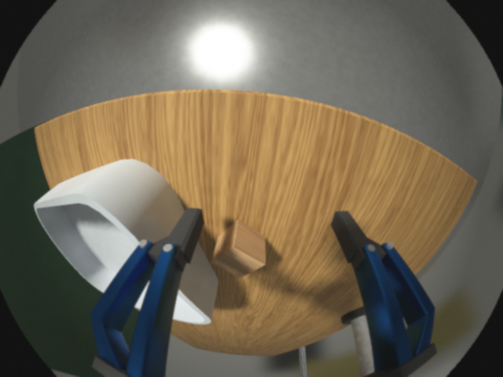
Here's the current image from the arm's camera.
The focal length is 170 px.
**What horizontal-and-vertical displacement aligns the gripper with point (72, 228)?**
33 cm to the left, then 8 cm down.

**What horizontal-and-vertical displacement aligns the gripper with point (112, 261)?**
25 cm to the left, then 14 cm down.

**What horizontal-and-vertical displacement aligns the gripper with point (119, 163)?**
12 cm to the left, then 3 cm up.

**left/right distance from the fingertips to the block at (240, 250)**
2 cm to the left.

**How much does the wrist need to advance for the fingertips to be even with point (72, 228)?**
2 cm.

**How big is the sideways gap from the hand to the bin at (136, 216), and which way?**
8 cm to the left.

